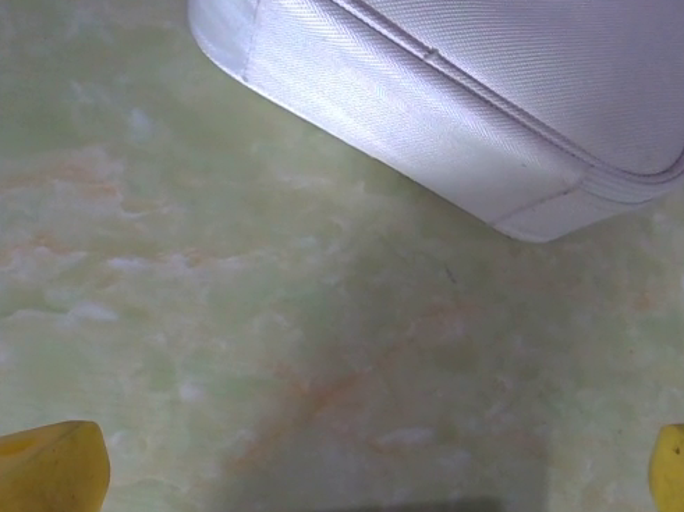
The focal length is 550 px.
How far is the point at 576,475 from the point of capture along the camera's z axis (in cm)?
29.7

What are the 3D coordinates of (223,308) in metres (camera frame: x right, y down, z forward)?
(-0.057, 0.025, 0.267)

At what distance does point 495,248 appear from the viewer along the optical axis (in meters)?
0.311

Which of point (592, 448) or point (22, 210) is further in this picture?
point (592, 448)

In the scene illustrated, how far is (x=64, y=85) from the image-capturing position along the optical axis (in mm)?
266

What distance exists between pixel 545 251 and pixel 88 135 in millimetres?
253

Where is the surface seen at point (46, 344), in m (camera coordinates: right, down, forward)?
(-0.129, 0.038, 0.245)

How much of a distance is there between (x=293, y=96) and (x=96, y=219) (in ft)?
0.363

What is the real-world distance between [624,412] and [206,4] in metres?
0.314

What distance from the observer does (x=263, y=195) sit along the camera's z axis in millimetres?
282

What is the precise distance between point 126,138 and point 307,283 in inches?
4.44

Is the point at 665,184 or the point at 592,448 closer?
the point at 665,184

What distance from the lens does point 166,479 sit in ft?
0.809

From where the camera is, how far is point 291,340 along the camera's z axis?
27.2 cm

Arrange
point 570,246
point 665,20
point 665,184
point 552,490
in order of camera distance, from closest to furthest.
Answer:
point 665,184 → point 665,20 → point 552,490 → point 570,246

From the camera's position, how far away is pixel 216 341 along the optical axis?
26.3 centimetres

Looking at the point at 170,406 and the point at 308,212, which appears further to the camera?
the point at 308,212

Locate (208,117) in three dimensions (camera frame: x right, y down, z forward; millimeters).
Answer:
(-68, -71, 282)

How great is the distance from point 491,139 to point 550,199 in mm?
47

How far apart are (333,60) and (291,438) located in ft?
0.575

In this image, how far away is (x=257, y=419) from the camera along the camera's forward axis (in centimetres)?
26.1

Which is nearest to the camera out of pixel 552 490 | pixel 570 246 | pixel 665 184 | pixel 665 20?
pixel 665 184

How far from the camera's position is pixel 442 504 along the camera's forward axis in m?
0.276
